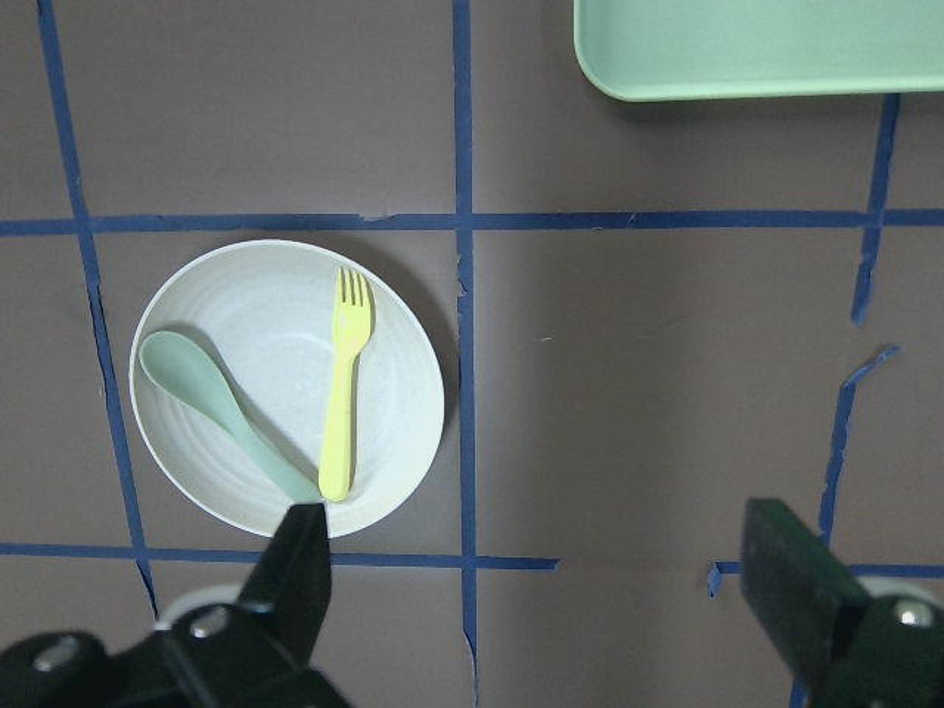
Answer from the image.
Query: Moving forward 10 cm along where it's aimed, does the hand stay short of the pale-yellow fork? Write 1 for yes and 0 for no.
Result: 1
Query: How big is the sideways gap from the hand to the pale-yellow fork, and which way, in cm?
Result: left 10.7 cm
